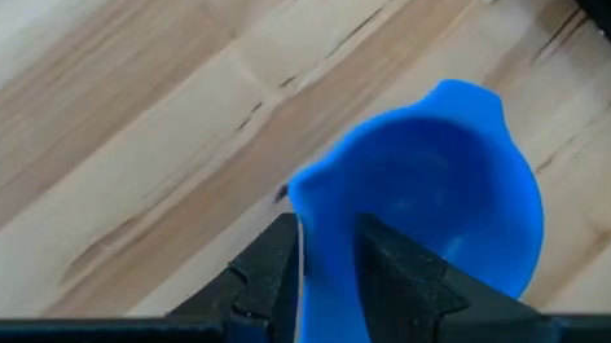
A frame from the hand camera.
Which is farther away in this picture, point x=491, y=187 or point x=366, y=77?
a: point x=366, y=77
b: point x=491, y=187
a
Which is farther away in this picture, point x=34, y=108 or point x=571, y=198?
a: point x=571, y=198
b: point x=34, y=108
a
Say whether point x=199, y=258 is located less than 9 in from the camera that shot this.
a: No
b: Yes
b
Range to point x=218, y=185?
a: 2.5 in
b: 5.2 in
b
Along the viewing direction, how far away is point x=189, y=247?
a: 3.6 in
b: 5.1 in
b
